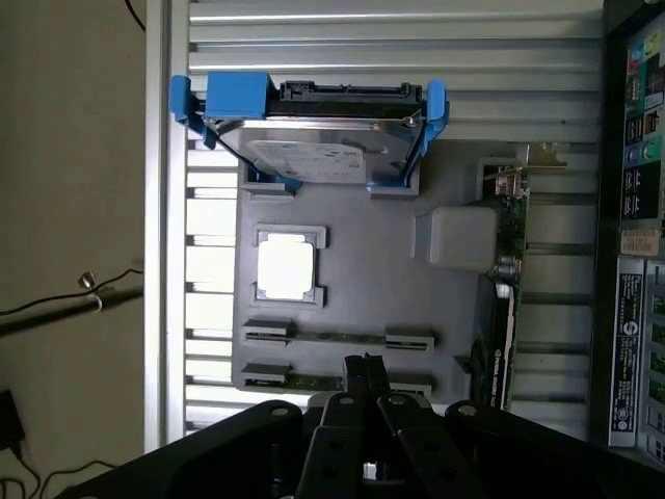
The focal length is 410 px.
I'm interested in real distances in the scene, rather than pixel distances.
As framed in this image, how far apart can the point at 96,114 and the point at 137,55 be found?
0.708 feet

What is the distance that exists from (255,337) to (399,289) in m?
0.12

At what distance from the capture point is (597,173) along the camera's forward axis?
12.23 inches

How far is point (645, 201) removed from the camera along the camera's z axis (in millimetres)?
270

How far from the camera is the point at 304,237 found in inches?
12.41

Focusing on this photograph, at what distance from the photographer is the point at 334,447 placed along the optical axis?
0.281 feet

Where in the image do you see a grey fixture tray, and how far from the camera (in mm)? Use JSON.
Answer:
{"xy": [416, 301], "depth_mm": 321}

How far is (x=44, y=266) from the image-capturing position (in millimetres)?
1252

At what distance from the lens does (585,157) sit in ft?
1.02

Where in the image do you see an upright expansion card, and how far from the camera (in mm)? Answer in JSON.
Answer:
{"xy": [503, 313], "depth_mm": 245}

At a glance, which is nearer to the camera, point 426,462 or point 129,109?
point 426,462

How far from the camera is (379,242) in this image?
1.055ft

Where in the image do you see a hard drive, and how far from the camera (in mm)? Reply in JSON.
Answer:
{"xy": [312, 157], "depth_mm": 233}

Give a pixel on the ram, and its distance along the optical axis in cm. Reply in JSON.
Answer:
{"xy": [339, 337], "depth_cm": 32.4}

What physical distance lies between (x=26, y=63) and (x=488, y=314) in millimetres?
1554

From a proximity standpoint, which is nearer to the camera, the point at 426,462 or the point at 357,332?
the point at 426,462

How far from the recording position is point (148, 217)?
0.34m

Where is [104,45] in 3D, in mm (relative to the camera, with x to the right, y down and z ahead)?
(-677, -623, 1205)

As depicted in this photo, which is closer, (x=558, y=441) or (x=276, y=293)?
(x=558, y=441)

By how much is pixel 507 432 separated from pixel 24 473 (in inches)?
67.10

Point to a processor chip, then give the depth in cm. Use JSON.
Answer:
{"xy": [286, 264], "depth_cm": 31.4}

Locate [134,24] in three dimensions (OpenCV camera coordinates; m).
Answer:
(-0.580, -0.675, 1.189)
